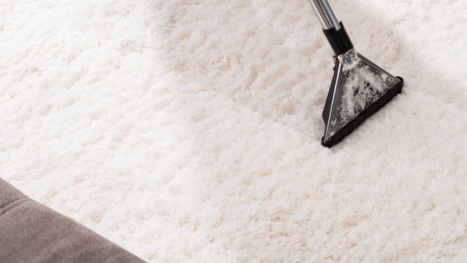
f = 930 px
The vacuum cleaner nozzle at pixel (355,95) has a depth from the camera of 212 cm.
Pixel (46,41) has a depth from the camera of 234 cm.
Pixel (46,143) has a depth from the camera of 212 cm.
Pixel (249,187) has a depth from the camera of 203 cm.
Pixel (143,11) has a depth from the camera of 241 cm.
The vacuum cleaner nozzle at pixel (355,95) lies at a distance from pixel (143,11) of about 65 cm.
